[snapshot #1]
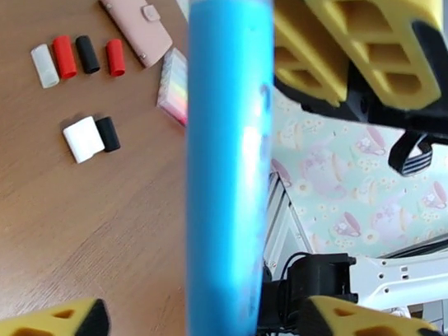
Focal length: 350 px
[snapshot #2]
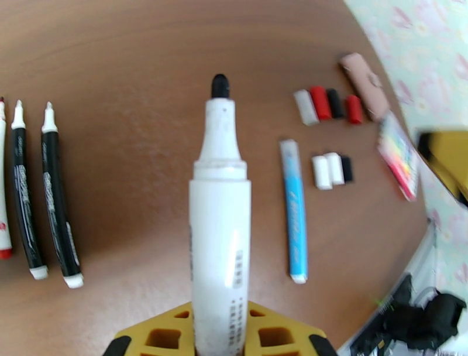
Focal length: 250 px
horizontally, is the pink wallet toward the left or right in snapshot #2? right
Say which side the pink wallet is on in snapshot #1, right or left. left
